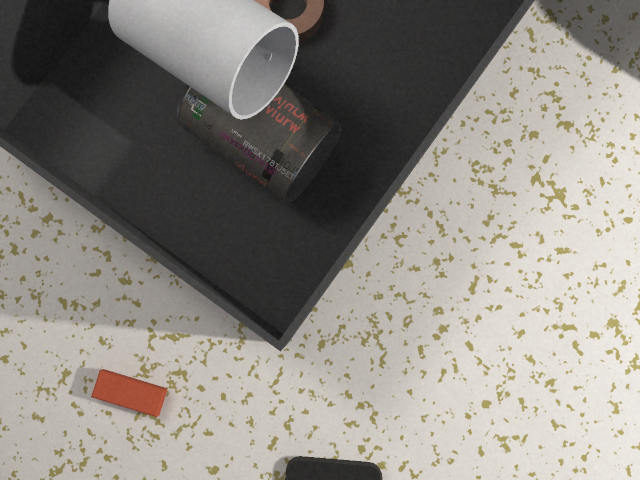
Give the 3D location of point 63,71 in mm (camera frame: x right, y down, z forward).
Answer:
(-215, -141, 598)

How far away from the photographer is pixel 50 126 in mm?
593

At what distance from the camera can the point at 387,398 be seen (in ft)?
1.886

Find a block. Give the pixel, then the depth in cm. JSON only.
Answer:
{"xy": [129, 392], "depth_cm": 56.1}

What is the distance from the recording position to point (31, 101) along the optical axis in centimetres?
59.5

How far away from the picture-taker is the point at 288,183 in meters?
0.527

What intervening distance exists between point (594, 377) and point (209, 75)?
384 millimetres

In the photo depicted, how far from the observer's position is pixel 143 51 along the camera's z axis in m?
0.489

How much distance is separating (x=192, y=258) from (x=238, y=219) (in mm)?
49

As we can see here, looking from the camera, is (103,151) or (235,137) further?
(103,151)

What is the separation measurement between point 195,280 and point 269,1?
263mm

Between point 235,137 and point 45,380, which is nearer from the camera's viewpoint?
point 235,137

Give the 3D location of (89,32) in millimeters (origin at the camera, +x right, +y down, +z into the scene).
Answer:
(-195, -175, 602)

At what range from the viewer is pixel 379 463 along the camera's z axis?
0.569 metres

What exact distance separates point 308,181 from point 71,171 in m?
0.198

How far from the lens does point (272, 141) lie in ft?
1.704

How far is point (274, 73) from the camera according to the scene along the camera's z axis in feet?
1.673
